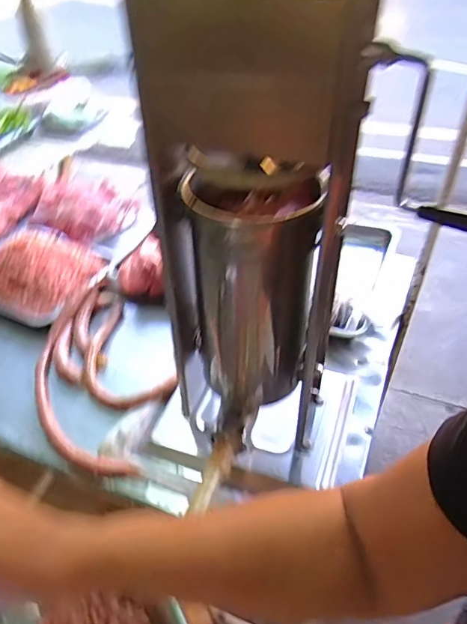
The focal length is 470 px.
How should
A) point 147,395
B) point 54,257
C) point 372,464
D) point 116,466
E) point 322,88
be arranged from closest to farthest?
point 322,88 < point 116,466 < point 147,395 < point 54,257 < point 372,464

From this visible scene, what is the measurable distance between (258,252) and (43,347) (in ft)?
1.85

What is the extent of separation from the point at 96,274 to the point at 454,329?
1467 mm

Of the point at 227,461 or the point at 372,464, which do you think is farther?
the point at 372,464

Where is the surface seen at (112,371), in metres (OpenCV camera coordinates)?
(-0.245, 0.122, 0.954)

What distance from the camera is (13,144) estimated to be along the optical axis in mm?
1637

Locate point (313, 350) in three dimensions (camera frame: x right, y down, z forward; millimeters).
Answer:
(110, 54, 641)

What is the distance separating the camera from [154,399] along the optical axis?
0.79m

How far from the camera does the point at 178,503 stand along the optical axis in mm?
679

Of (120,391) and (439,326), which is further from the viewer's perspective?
(439,326)

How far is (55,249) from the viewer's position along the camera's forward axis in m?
1.06

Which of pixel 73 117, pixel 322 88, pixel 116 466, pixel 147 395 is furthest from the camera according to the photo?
pixel 73 117

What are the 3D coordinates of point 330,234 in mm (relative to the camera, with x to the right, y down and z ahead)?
(106, -84, 512)

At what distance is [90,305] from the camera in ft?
3.16

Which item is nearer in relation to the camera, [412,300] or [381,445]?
[412,300]

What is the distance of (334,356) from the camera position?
0.86 meters

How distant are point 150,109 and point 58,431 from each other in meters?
0.53

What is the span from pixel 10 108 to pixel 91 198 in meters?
0.78

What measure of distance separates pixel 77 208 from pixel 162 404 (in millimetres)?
655

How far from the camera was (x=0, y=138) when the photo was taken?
1.62 meters

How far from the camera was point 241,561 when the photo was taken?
32.1cm

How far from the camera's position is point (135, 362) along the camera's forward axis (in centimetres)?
95.8
